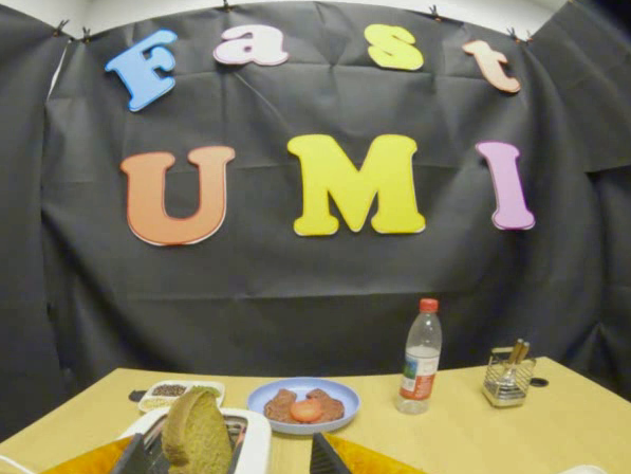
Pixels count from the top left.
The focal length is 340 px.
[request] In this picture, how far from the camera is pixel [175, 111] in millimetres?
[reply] About 893 mm
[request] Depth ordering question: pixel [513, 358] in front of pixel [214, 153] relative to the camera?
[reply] Yes
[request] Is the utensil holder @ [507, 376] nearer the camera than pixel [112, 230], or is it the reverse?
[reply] The utensil holder @ [507, 376]
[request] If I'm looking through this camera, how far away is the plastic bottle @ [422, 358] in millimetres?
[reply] About 532 mm
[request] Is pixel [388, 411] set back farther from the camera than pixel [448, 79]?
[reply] No
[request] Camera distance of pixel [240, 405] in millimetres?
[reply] About 552 mm
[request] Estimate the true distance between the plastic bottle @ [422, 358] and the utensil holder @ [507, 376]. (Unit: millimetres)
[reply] About 200 mm
